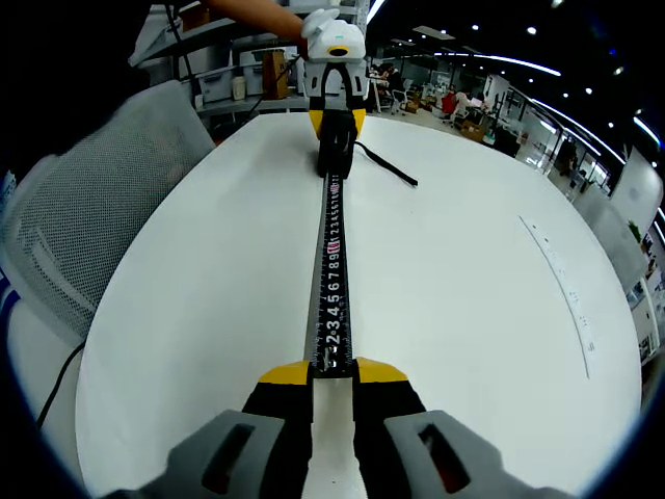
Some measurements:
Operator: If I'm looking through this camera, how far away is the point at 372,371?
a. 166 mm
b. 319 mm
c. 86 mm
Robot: c. 86 mm
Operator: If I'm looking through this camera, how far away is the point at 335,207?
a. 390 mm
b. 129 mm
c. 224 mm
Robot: c. 224 mm
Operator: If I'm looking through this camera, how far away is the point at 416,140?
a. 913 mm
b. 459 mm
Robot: b. 459 mm
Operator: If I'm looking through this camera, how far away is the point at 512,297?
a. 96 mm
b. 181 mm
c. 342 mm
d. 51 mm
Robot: b. 181 mm
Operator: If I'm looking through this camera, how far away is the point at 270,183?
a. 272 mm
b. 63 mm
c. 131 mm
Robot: a. 272 mm
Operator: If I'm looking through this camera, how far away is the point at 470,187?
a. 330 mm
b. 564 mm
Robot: a. 330 mm
